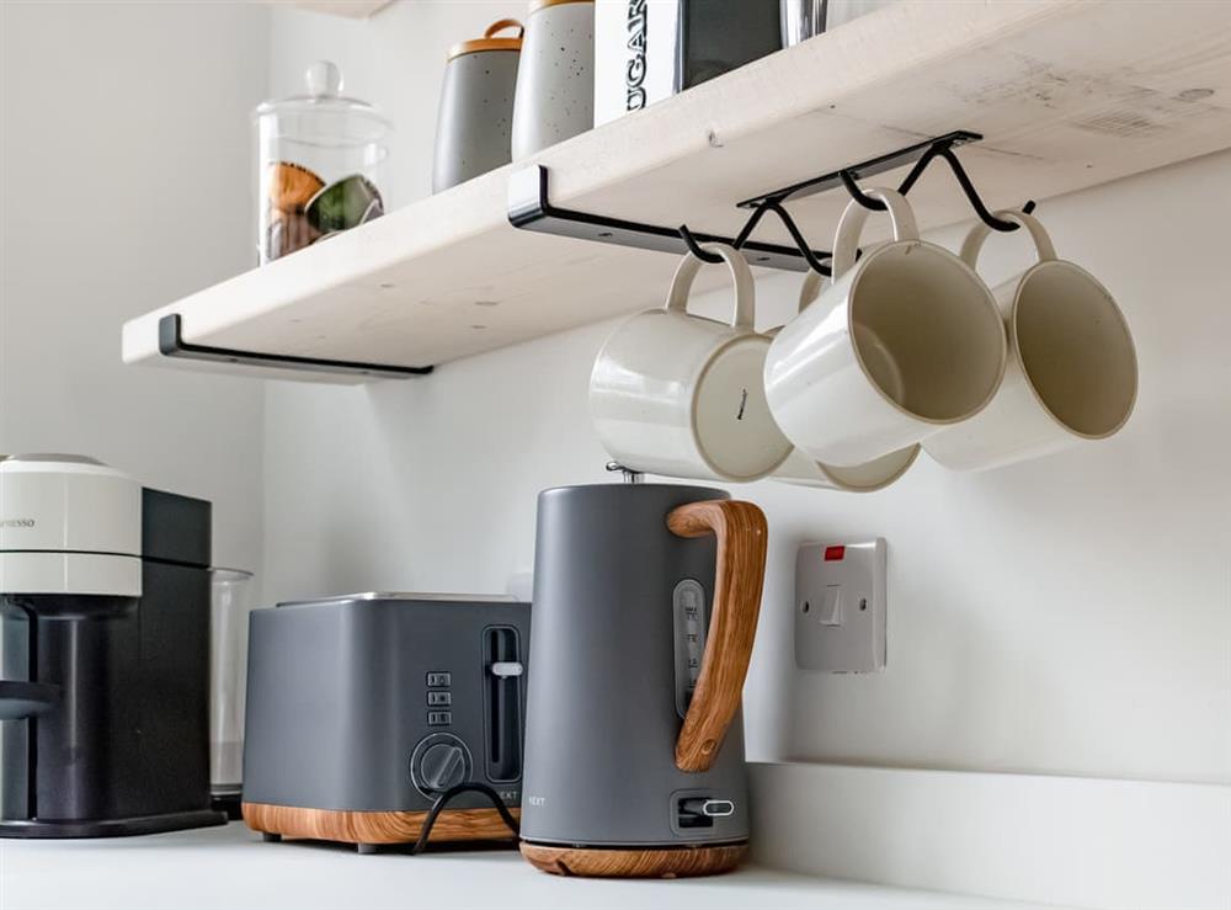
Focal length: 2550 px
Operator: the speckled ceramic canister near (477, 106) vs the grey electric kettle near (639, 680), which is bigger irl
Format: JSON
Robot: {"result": "grey electric kettle"}
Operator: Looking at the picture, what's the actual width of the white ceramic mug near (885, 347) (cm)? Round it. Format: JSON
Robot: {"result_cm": 10}
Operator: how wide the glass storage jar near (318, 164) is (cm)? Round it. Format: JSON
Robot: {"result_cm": 10}
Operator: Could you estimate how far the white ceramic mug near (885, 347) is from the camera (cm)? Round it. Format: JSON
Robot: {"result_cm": 134}
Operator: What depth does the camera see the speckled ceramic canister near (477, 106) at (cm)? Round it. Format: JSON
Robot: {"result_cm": 169}
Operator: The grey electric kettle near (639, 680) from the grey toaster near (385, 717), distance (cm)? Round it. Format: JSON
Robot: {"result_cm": 20}
